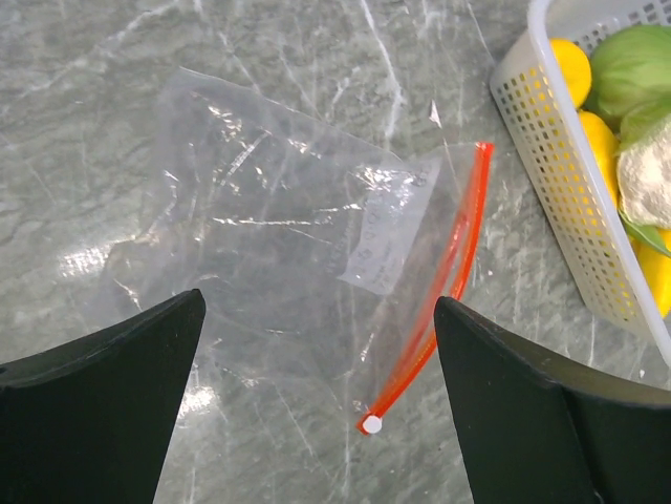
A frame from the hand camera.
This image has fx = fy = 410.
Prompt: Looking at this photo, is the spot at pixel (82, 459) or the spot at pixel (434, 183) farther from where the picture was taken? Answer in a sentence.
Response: Checking the spot at pixel (82, 459) against the spot at pixel (434, 183), the farther from the camera turns out to be the spot at pixel (434, 183).

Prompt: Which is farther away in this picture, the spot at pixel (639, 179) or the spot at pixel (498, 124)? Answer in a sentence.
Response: Of the spot at pixel (639, 179) and the spot at pixel (498, 124), the one farther from the camera is the spot at pixel (498, 124).

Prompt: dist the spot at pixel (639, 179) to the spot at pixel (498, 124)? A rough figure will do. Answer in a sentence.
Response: The straight-line distance between the spot at pixel (639, 179) and the spot at pixel (498, 124) is 13 centimetres.

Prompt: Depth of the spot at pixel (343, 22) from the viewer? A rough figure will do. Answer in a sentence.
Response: In camera coordinates, the spot at pixel (343, 22) has a depth of 36 centimetres.

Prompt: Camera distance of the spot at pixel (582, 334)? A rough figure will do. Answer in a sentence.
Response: From the lens, the spot at pixel (582, 334) is about 44 centimetres away.

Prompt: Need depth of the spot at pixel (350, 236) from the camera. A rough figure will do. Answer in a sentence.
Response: Measured from the camera, the spot at pixel (350, 236) is 36 centimetres away.

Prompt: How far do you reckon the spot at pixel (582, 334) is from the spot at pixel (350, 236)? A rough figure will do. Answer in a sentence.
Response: distance from the spot at pixel (582, 334) to the spot at pixel (350, 236) is roughly 29 centimetres

